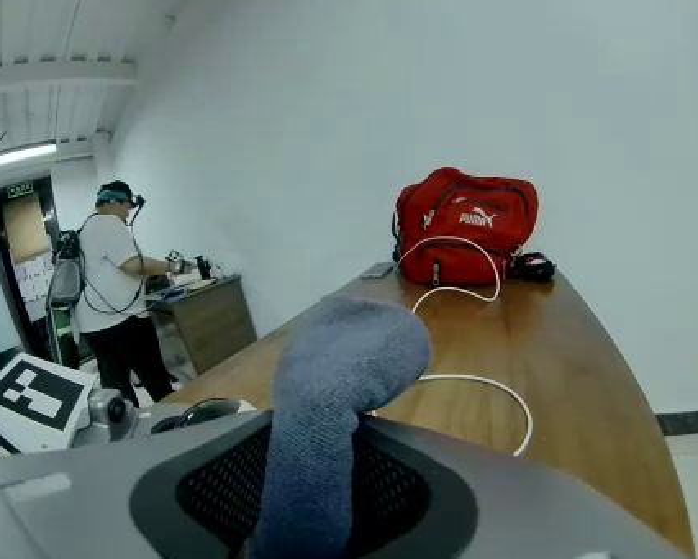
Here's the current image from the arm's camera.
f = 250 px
1. What distance separates the surface at <413, 113> from the surface at <457, 210>?
~42.4 centimeters
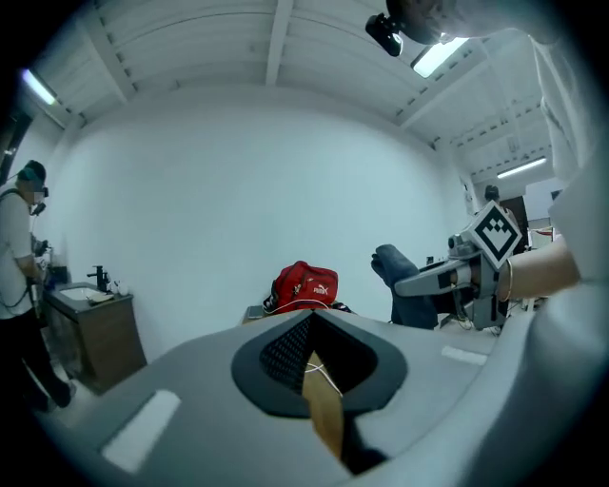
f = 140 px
2. What distance separates the surface at <180, 216> from the surface at <239, 309>?
~72.1 centimeters
